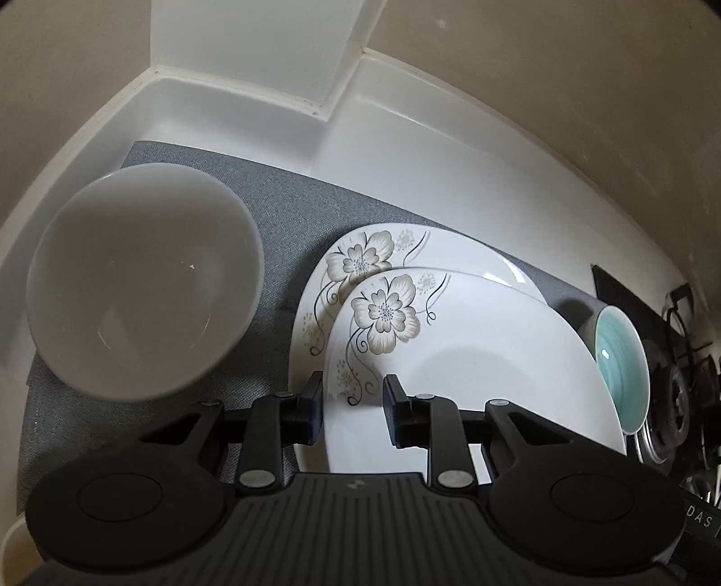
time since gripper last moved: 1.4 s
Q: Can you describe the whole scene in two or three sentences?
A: A black two-fingered gripper reaches over two white plates with a floral pattern, lying on a grey surface. A white bowl sits to the left, and a small cup with a pale turquoise inside is on the right. Behind them is a glossy white ledge against a beige wall, with some dark, cluttered items at the right edge.
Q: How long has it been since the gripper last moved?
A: 1.4 seconds
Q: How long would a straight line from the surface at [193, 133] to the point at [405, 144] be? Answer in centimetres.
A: 19.5
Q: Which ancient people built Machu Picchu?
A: The Inca
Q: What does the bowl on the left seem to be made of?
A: It seems to be made of glazed ceramic.
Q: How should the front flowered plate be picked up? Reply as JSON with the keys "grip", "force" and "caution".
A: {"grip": "pinch the rim with one finger on each side", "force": "gentle but firm", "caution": "avoid knocking the plate behind it, as both could chip"}
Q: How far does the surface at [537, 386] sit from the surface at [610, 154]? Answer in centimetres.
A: 32.5
